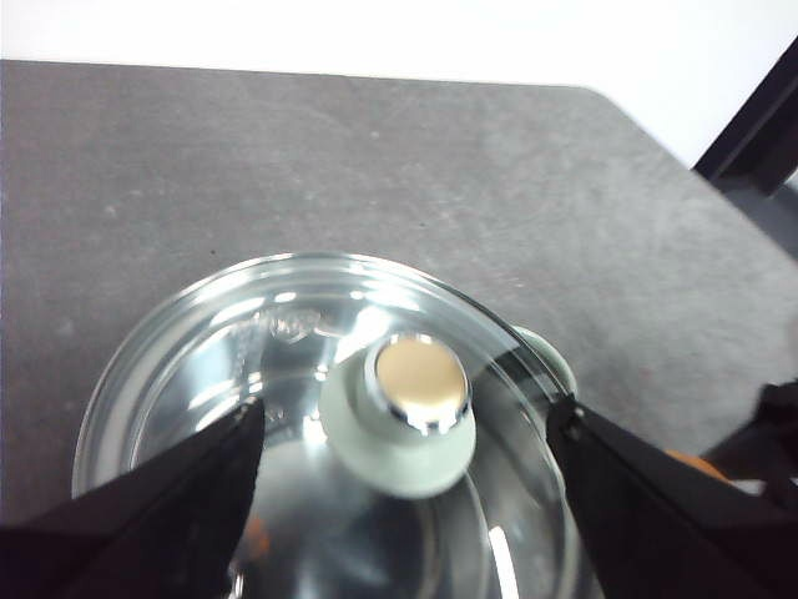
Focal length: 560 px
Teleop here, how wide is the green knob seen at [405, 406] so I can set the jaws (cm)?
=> 5.9 cm or so.
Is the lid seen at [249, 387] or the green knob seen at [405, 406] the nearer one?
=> Should be the green knob.
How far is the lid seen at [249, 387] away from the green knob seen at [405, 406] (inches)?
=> About 4.9 in.
